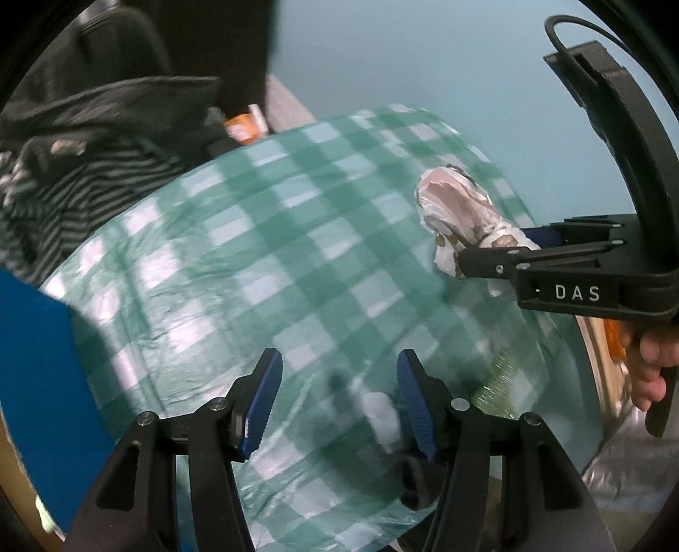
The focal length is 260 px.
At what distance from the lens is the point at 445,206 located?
0.479ft

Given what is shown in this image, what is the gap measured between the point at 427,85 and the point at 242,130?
0.590 metres

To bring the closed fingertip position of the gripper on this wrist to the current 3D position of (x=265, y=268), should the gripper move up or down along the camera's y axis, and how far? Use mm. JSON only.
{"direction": "up", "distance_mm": 49}

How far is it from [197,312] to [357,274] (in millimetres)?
131

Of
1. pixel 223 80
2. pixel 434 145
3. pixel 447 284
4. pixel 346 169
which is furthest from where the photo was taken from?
pixel 223 80

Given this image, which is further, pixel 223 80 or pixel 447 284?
pixel 223 80

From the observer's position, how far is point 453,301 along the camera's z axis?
22.1 centimetres

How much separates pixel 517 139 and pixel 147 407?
19.69 inches

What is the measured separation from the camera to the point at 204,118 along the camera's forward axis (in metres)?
0.296

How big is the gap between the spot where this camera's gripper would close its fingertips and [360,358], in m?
0.066

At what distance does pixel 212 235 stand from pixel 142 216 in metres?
0.083

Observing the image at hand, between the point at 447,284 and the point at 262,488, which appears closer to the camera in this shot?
the point at 262,488

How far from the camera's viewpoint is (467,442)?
0.057m

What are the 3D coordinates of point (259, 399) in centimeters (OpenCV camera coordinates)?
(-2.8, 4.0, 8.3)

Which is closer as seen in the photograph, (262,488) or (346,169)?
(262,488)

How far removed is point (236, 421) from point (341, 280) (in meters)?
0.150

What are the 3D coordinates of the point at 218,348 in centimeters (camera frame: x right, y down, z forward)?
(-8.8, 4.6, 17.3)

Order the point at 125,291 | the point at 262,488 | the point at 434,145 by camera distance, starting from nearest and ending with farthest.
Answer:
1. the point at 262,488
2. the point at 125,291
3. the point at 434,145

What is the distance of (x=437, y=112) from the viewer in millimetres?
338

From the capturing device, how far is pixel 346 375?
0.609 feet

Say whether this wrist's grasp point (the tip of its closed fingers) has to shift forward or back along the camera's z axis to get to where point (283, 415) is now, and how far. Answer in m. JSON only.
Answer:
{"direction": "forward", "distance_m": 0.037}

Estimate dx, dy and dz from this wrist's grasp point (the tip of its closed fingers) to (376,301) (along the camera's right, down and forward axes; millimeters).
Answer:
(31, -23, 78)

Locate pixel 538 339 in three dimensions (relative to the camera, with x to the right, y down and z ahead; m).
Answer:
(0.228, 0.061, 0.228)

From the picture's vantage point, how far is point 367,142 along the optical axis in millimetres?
267

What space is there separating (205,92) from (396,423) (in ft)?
1.481

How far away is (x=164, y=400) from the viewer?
5.94 inches

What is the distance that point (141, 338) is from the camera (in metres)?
0.160
